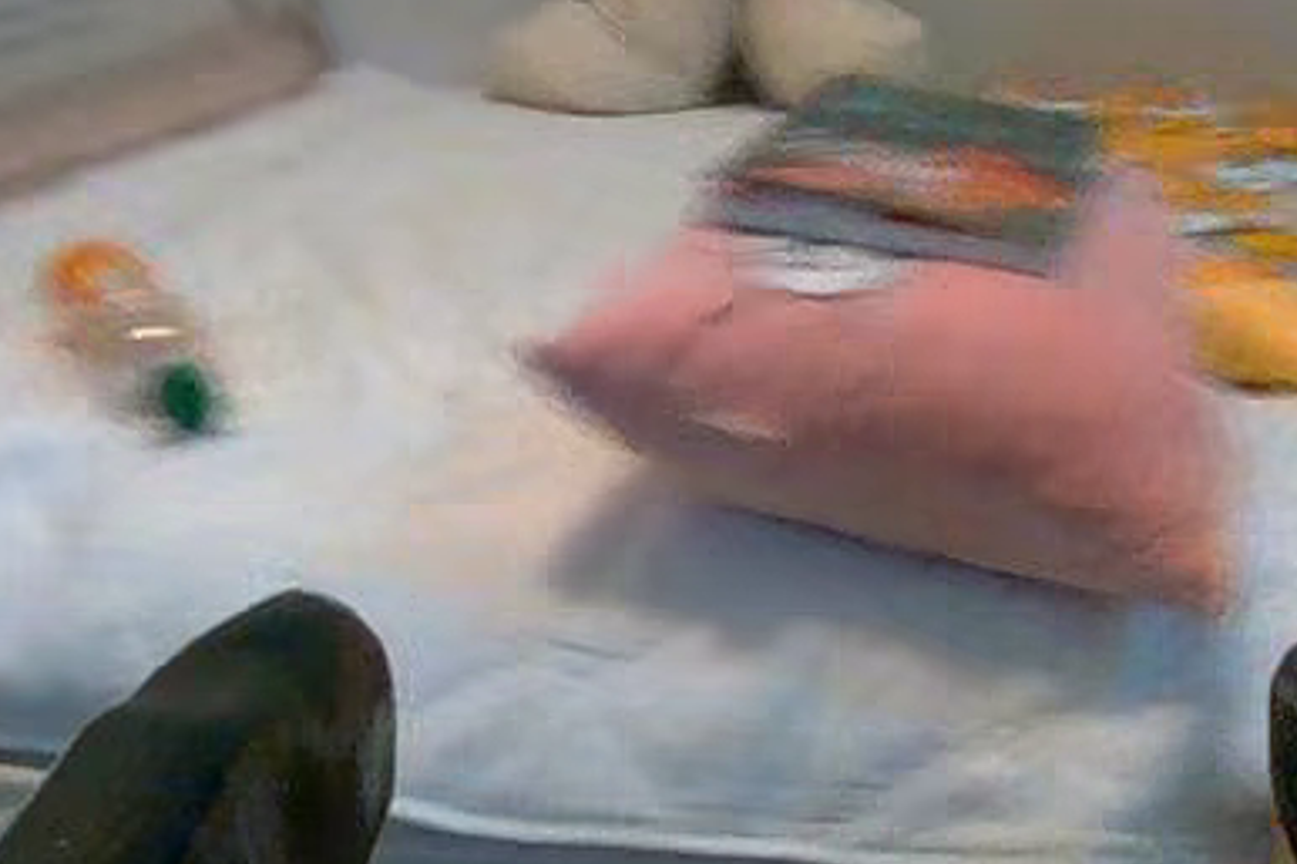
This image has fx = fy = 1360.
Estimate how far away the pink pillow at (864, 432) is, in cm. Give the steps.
True size ≈ 21.3 cm
Edge pixels: (653, 460), (1200, 389)
Apparent size = sqrt((1200 - 653)^2 + (460 - 389)^2) = 552 px
Depth = focal length * true size / apparent size = 1360 * 21.3 / 552 = 52.5 cm
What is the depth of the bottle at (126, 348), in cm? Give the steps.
True size ≈ 5.4 cm
Edge pixels: (95, 377), (178, 303)
Apparent size = sqrt((178 - 95)^2 + (377 - 303)^2) = 111 px
Depth = focal length * true size / apparent size = 1360 * 5.4 / 111 = 66.2 cm
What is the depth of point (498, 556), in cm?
57.7
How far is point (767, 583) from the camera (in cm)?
55.8
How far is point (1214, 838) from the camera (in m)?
0.503
